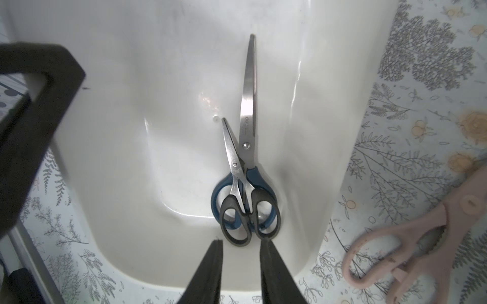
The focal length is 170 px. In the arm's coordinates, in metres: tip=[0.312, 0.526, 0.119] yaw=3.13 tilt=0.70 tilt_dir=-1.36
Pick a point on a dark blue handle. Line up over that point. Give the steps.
Dark blue handle: pixel (232, 225)
Where the gripper would land: (255, 224)
Gap right in the picture ≈ -0.025 m
Gap up in the picture ≈ -0.002 m
Picture right, in the arm's axes = (cos(yaw), sin(yaw)) = (cos(3.13), sin(3.13)) = (-1.000, 0.012)
Picture up, in the arm's axes = (-sin(yaw), cos(yaw)) = (-0.012, -1.000)
Move = gap right × picture right + gap up × picture up = -0.025 × (-1.000, 0.012) + (-0.002) × (-0.012, -1.000) = (0.025, 0.002) m
Target = tip + move = (0.312, 0.526) + (0.025, 0.002) = (0.337, 0.528) m
Distance to move = √(0.025² + 0.002²) = 0.025 m
Lined up to begin with (within 0.02 m)? 0.025 ≥ 0.02, so no
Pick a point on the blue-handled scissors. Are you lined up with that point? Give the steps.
Blue-handled scissors: pixel (246, 149)
Where the gripper would land: (255, 224)
Gap right in the picture ≈ -0.005 m
Gap up in the picture ≈ 0.064 m
Picture right, in the arm's axes = (cos(yaw), sin(yaw)) = (cos(3.13), sin(3.13)) = (-1.000, 0.012)
Picture up, in the arm's axes = (-sin(yaw), cos(yaw)) = (-0.012, -1.000)
Move = gap right × picture right + gap up × picture up = -0.005 × (-1.000, 0.012) + 0.064 × (-0.012, -1.000) = (0.004, -0.064) m
Target = tip + move = (0.312, 0.526) + (0.004, -0.064) = (0.316, 0.462) m
Distance to move = √(0.004² + (-0.064)²) = 0.064 m
Lined up (within 0.02 m)? 0.064 ≥ 0.02, so no
